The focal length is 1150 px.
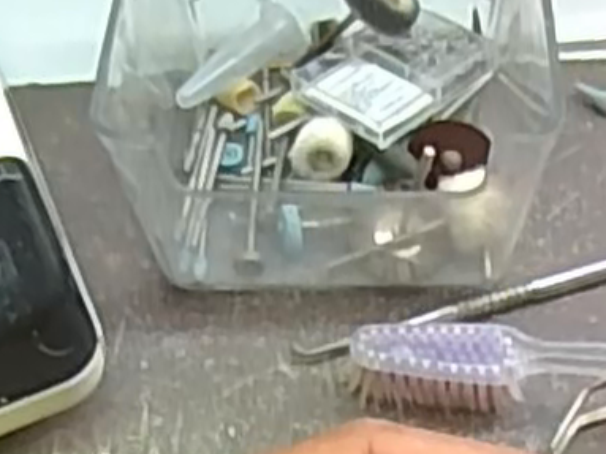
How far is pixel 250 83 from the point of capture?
12.05 inches

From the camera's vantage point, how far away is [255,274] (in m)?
0.28

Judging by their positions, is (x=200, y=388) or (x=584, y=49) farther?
(x=584, y=49)

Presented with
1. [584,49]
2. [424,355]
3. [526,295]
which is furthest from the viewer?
[584,49]

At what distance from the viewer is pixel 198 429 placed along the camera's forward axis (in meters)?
0.26

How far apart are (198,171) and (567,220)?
9.4 cm

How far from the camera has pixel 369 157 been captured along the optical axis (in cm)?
28.7

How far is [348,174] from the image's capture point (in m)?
0.29

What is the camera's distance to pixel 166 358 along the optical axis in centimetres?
27.1

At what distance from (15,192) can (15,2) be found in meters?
0.15

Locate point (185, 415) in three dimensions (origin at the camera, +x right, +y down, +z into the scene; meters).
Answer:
(-0.026, 0.042, 0.262)

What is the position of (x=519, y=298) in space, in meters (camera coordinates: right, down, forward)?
(0.051, 0.017, 0.272)

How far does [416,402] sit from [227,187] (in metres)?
0.07

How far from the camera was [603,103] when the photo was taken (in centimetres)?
30.5

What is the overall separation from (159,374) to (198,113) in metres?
0.07

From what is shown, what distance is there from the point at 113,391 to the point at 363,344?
6.0 cm

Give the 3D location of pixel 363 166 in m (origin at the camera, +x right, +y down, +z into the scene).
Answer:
(0.015, -0.015, 0.287)

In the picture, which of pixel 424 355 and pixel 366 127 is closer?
pixel 424 355

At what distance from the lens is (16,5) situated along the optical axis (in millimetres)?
349

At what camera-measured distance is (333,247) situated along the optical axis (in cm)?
27.6

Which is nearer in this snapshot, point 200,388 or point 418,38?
point 200,388

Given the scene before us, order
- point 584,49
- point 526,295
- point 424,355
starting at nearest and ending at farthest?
point 424,355 → point 526,295 → point 584,49
